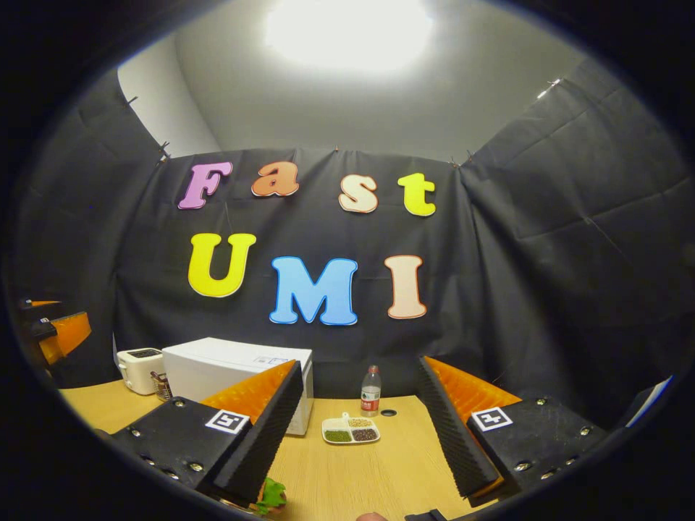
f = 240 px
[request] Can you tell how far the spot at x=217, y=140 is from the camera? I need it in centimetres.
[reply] Approximately 213.1 cm.
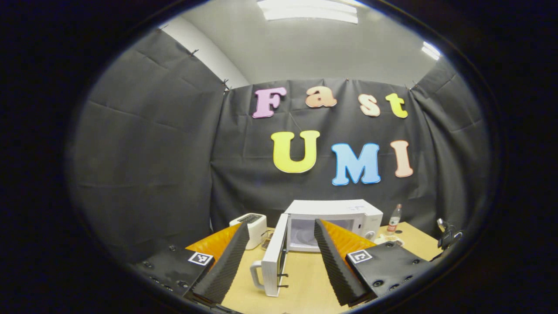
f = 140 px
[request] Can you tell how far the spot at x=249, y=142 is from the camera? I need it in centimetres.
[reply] Approximately 103.9 cm.
